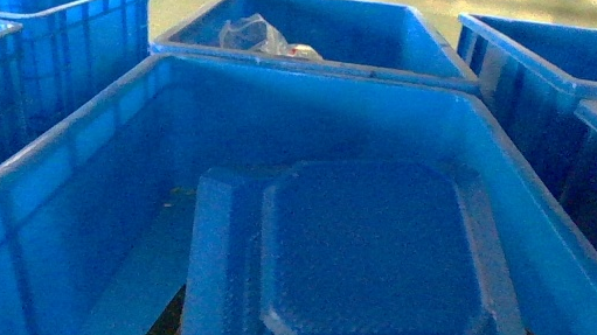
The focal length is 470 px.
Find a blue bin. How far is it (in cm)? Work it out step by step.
Position in the image: (351, 288)
Endpoints: (186, 302), (515, 302)
Apparent span = 515 - 186 = 329 px
True span: about 4.7 cm
Distance from the camera = focal length * true span / apparent span = 470 * 4.7 / 329 = 6.7 cm
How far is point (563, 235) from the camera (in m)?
0.258
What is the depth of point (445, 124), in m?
0.472
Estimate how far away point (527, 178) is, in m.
0.317
